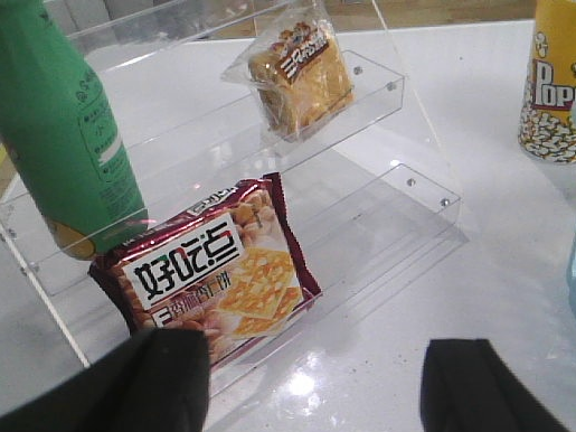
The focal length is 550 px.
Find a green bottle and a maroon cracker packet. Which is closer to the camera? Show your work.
Green bottle: at (46, 100), depth ≈ 30.6 cm
Maroon cracker packet: at (220, 269), depth ≈ 38.6 cm
Compare the depths: 30.6 < 38.6
Closer: green bottle
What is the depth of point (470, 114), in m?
0.675
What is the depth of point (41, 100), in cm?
30.6
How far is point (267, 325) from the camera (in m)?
0.428
